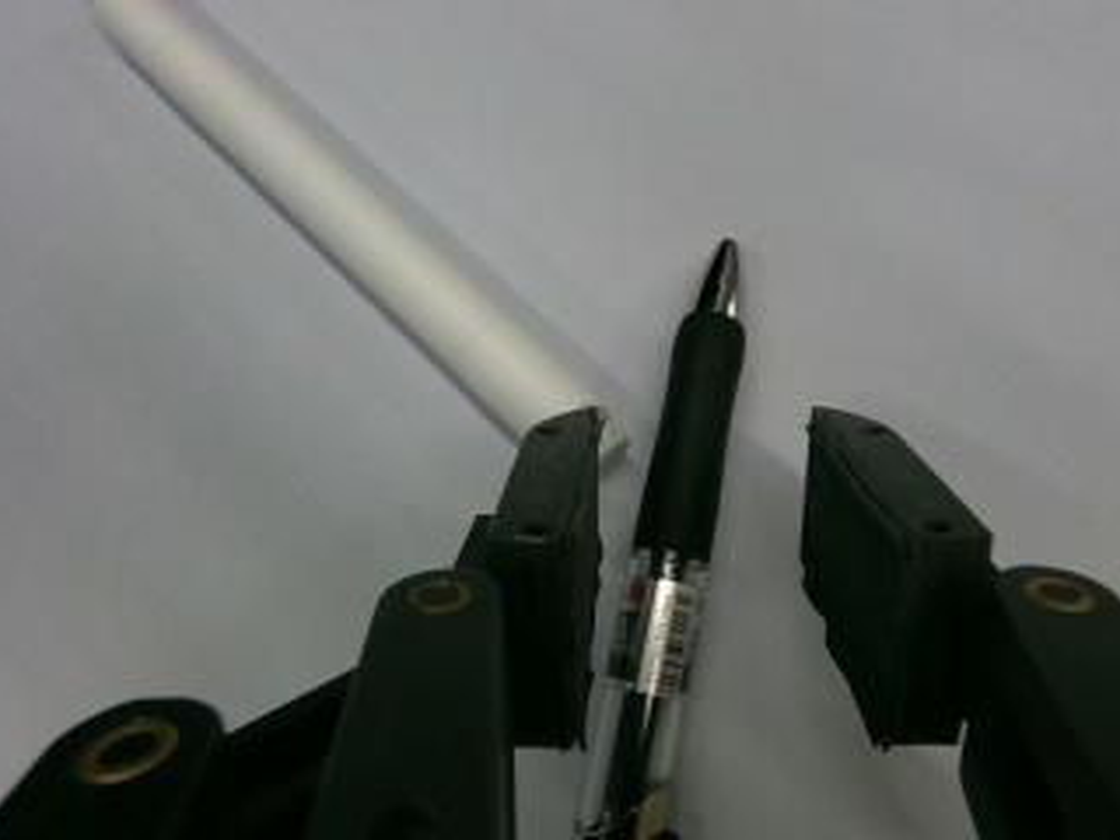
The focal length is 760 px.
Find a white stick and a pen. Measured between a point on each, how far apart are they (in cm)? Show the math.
White stick: pixel (509, 372), depth: about 11.6 cm
Pen: pixel (649, 670), depth: about 10.2 cm
Gap in the image plane: about 4.6 cm
Depth gap = 11.6 - 10.2 = 1.4 cm
Straight-line distance = sqrt(gap in the image plane^2 + depth gap^2) = sqrt(4.6^2 + 1.4^2) = 4.8 cm
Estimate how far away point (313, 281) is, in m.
0.14
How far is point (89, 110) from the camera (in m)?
0.15
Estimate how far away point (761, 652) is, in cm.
11.2
